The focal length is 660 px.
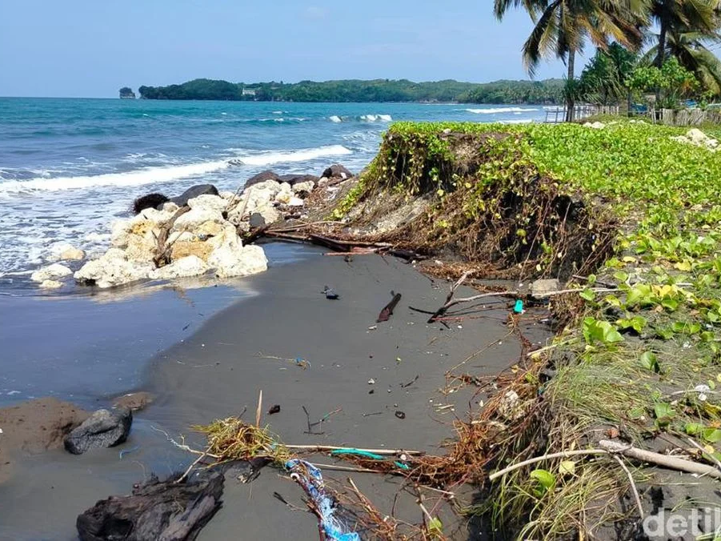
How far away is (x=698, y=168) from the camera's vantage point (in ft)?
31.9

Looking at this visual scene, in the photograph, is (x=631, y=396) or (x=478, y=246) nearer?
(x=631, y=396)

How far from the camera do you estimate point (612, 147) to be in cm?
1137

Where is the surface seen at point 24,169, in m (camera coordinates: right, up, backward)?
(-10.77, 3.25, -20.56)

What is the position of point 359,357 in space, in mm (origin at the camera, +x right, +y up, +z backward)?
(-9, -767, -5807)

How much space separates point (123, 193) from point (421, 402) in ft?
49.1

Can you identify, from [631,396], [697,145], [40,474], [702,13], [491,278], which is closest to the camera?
[631,396]

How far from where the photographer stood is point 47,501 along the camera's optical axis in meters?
3.82

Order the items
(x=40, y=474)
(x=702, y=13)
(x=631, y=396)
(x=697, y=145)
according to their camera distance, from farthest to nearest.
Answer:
(x=702, y=13) → (x=697, y=145) → (x=40, y=474) → (x=631, y=396)

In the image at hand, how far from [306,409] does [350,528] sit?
1.45 metres

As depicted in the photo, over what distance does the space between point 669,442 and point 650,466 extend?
0.16 metres

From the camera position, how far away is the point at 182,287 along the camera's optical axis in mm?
8470

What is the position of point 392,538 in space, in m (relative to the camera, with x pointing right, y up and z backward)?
(0.16, -1.36, -3.34)

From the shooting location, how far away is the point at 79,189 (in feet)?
60.6

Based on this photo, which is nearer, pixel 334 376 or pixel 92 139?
pixel 334 376

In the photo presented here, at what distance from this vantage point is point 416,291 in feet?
25.4

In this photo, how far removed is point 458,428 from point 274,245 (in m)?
7.08

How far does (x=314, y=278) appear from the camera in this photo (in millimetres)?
8520

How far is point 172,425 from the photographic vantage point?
470 cm

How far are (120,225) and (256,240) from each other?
91.6 inches

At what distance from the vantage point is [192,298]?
791 cm

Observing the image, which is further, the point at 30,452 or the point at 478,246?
the point at 478,246

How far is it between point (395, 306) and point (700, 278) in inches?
122
